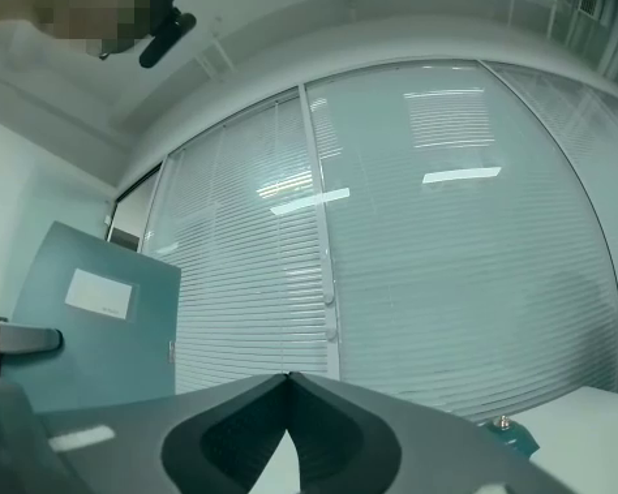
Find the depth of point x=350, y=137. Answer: 73.0 centimeters.
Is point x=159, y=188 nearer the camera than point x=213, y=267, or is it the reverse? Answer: Point x=213, y=267.
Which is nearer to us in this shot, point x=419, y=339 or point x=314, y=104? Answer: Point x=419, y=339.
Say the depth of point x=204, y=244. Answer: 77.3 centimeters.
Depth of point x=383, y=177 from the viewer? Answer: 62.5 centimeters.
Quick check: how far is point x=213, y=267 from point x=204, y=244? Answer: 13.4 centimeters.
